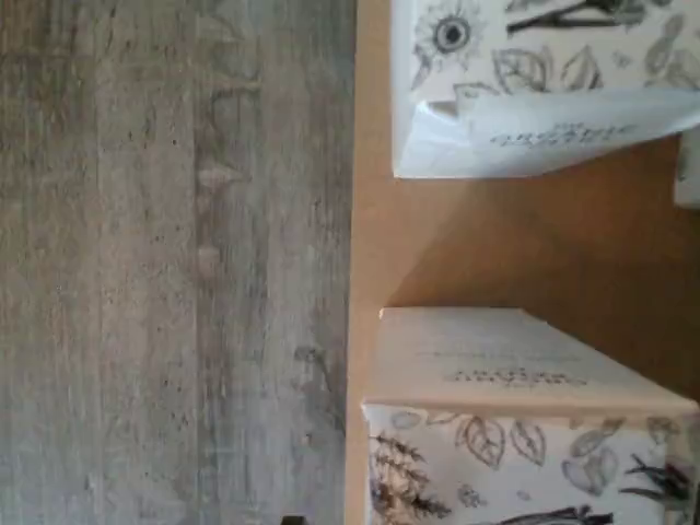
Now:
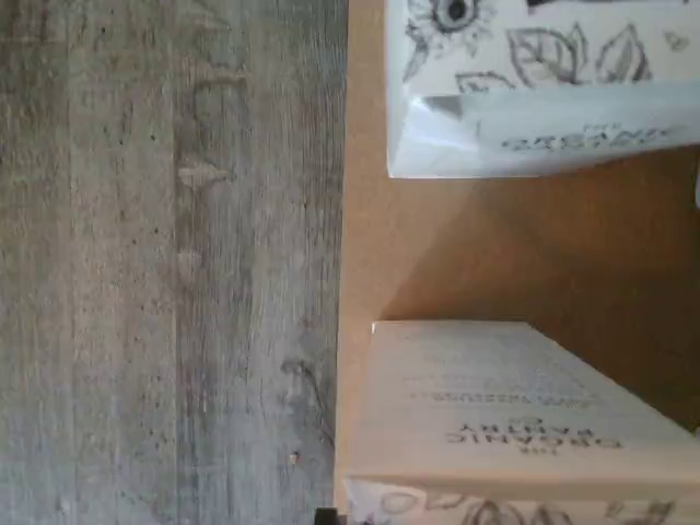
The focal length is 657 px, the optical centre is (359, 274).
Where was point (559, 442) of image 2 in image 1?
[536, 381]
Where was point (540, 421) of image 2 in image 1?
[522, 369]
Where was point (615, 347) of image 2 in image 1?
[601, 330]
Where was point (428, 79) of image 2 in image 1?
[431, 88]
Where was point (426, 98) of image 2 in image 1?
[428, 103]
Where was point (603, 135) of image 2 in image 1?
[572, 132]
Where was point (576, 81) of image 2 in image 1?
[546, 89]
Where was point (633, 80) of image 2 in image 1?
[589, 88]
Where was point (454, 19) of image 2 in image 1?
[451, 42]
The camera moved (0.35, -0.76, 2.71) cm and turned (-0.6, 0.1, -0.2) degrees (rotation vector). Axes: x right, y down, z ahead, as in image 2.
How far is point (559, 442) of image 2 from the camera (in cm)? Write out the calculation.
In image 1: (536, 381)
Lens distortion: small
With the camera's turn undone = (536, 381) rotated by (0.6, -0.1, 0.2) degrees = (534, 375)
Disparity in y = 375 - 442 = -67 px
Pixels from centre = 375 - 274 = 101 px
Depth = (focal length · move down - pixels from centre · move ahead) / disparity = (657 · (-0.76) - 101 · 2.71) / (-67) = (-499.32 - 273.71) / (-67) = -773.03 / (-67) = 11.5 cm
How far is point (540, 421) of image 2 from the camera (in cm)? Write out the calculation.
In image 1: (522, 369)
Lens distortion: small
With the camera's turn undone = (522, 369) rotated by (0.6, -0.1, 0.2) degrees = (520, 363)
Disparity in y = 363 - 421 = -58 px
Pixels from centre = 363 - 274 = 89 px
Depth = (focal length · move down - pixels from centre · move ahead) / disparity = (657 · (-0.76) - 89 · 2.71) / (-58) = (-499.32 - 241.19) / (-58) = -740.51 / (-58) = 12.8 cm
